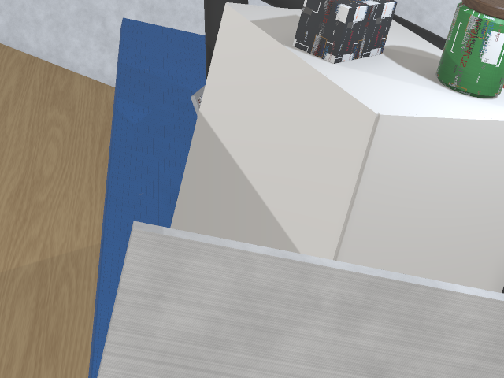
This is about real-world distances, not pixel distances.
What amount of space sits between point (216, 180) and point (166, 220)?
18.69 inches

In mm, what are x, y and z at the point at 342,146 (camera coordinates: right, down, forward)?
(111, -53, 1612)

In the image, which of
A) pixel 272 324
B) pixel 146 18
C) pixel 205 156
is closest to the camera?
pixel 272 324

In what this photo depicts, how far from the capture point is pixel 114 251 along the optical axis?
2.165m

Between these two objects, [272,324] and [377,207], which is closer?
[272,324]

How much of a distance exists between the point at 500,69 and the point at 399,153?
0.717 ft

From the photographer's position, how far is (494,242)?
1749 millimetres

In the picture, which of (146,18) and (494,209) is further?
(146,18)

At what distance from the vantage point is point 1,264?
13.076 feet

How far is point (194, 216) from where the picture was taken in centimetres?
192.4

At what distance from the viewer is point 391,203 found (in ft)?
5.335

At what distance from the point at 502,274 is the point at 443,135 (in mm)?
269

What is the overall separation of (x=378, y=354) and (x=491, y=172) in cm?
31.9

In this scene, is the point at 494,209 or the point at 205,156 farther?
the point at 205,156

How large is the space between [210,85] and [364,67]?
263 mm

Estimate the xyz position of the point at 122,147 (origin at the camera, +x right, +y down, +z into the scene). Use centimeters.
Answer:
(-25.6, -8.2, 259.5)

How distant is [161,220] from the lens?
7.616 ft

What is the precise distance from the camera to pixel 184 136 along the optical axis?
107.77 inches

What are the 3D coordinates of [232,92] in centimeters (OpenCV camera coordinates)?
(-2.7, -13.5, 183.5)

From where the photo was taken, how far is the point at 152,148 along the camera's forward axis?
103.58 inches

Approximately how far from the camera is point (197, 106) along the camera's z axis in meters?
2.466

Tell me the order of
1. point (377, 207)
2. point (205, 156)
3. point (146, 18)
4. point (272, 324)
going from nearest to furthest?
point (272, 324) < point (377, 207) < point (205, 156) < point (146, 18)

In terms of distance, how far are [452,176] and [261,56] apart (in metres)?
0.313
